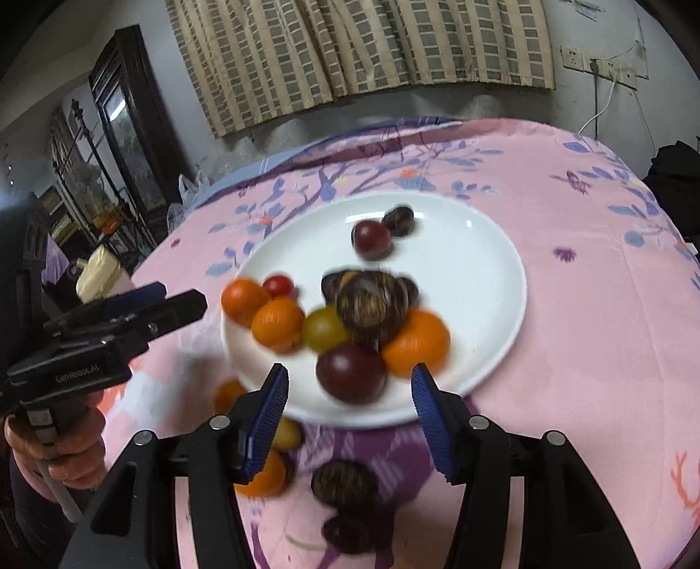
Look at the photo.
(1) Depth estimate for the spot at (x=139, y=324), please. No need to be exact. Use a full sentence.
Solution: The range from the camera to the spot at (x=139, y=324) is 0.10 meters.
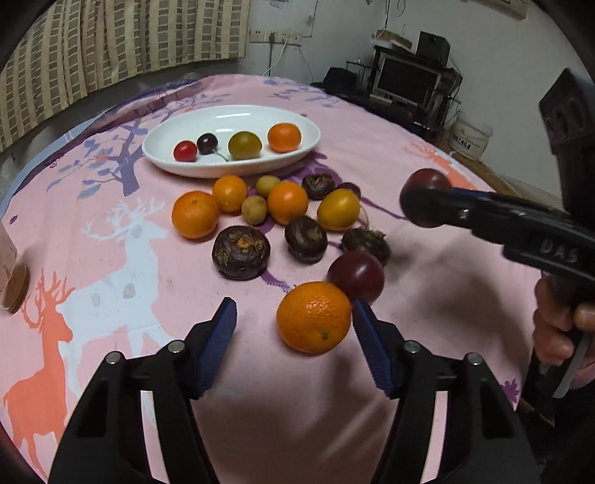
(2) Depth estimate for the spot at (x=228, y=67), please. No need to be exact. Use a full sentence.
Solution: The range from the camera to the spot at (x=228, y=67) is 0.89 meters.
